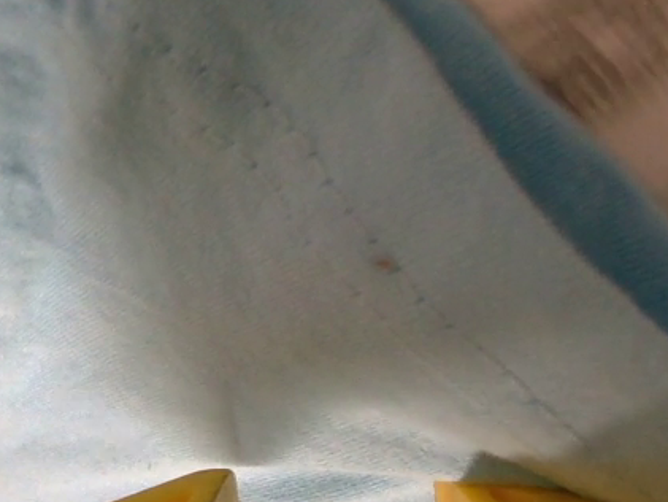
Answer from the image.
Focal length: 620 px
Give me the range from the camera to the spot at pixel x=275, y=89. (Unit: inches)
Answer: 2.6 inches
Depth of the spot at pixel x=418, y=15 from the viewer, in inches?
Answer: 2.3 inches
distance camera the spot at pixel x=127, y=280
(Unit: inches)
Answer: 3.5 inches
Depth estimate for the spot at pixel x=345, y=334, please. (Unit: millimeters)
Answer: 78 millimeters
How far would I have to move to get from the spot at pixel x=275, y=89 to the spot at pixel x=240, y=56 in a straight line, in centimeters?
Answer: 0.5 centimeters
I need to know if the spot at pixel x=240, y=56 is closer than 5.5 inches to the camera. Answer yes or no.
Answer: yes
